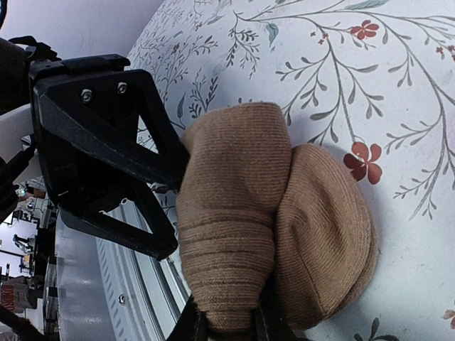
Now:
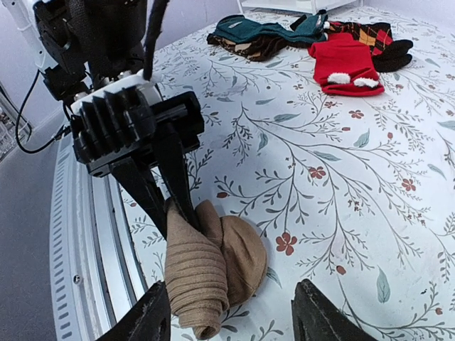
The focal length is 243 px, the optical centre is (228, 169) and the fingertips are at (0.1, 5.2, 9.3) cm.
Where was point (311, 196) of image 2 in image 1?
[374, 66]
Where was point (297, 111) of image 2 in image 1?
out of view
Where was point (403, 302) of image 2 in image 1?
out of view
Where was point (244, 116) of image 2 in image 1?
[240, 20]
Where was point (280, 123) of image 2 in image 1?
[285, 2]
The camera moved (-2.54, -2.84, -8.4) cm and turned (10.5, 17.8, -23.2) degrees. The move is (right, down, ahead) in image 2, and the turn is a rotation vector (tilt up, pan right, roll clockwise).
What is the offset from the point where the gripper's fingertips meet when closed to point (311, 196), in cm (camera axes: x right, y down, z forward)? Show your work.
Same point in image 1: (374, 66)
Lens distortion: too large to triangulate
Depth ~ 19.9 cm
Right of the camera ~ 7.1 cm
Down from the camera ~ 2.3 cm
Offset = (right, down, depth) - fingertips = (7.1, 2.3, 19.9) - (0.1, 5.2, 9.3) = (7.0, -2.9, 10.6) cm
Would closing now pinch that exact spot? no
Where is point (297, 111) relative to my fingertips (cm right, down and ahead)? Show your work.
Same point in image 1: out of view, so can't triangulate
Depth ~ 27.3 cm
Right of the camera ~ 8.1 cm
Down from the camera ~ -6.7 cm
Offset = (right, down, depth) - fingertips = (8.1, -6.7, 27.3) - (0.1, 5.2, 9.3) = (8.0, -11.9, 18.0) cm
Would closing now pinch that exact spot? no
